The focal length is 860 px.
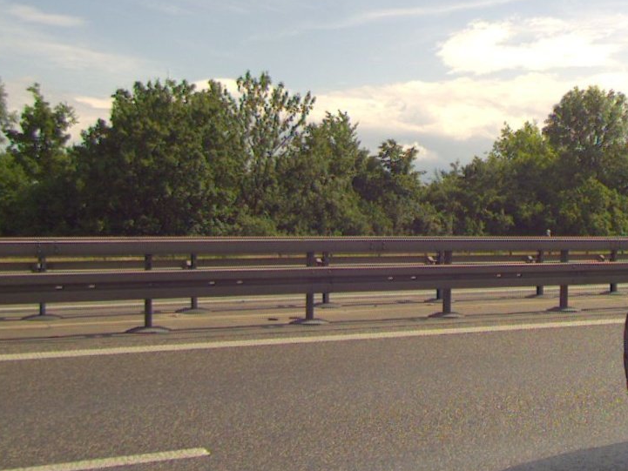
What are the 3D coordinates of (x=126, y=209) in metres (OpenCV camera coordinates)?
(-7.88, -1.09, 37.70)

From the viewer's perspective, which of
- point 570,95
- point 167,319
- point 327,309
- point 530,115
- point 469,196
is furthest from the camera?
point 530,115

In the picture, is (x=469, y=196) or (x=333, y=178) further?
(x=469, y=196)

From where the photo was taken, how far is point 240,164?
3585 centimetres

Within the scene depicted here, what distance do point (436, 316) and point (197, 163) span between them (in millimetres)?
24591

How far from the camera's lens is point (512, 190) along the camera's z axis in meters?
42.4

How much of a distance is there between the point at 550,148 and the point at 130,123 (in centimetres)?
2992

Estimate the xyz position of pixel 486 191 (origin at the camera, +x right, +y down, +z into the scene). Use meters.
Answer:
(8.69, -2.09, 42.44)

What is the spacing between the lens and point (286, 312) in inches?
428

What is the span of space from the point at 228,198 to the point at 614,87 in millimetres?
22991

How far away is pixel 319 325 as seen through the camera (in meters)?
9.90

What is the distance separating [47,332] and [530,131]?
48817 mm

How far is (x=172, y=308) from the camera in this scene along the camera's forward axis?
1190 cm

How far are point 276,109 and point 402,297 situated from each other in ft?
86.2

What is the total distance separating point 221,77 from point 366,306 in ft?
92.4

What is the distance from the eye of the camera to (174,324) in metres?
9.92

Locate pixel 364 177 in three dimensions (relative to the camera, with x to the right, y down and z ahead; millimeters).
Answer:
(2551, -2779, 42078)

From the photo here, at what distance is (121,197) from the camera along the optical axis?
110 ft

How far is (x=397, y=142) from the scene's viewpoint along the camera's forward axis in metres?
42.8

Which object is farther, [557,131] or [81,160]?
[557,131]

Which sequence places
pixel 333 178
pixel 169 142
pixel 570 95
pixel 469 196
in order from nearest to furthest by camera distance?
pixel 169 142, pixel 333 178, pixel 469 196, pixel 570 95

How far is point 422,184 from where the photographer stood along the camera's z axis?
44.5 metres

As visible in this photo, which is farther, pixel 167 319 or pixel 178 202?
pixel 178 202
